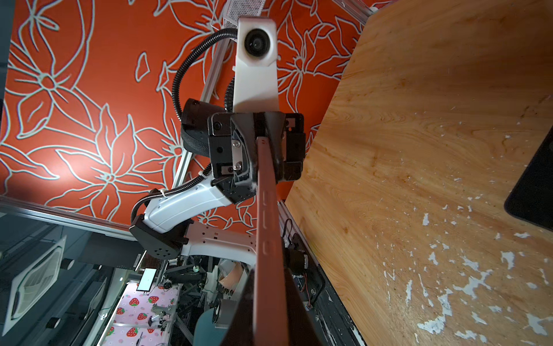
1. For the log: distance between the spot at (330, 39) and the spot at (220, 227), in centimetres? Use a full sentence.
Measured in 3D, the distance from the spot at (330, 39) to the spot at (220, 227) is 81.3 cm.
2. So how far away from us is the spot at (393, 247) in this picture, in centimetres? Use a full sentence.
Measured from the camera, the spot at (393, 247) is 35.4 cm away.
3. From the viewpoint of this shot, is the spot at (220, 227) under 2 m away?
yes
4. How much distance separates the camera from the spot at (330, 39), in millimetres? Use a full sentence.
From the viewpoint of this photo, the spot at (330, 39) is 715 mm away.
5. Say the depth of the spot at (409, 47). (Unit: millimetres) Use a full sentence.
The camera sees the spot at (409, 47) at a depth of 471 mm.
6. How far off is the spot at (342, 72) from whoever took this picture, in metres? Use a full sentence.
The spot at (342, 72) is at a depth of 0.761 m.
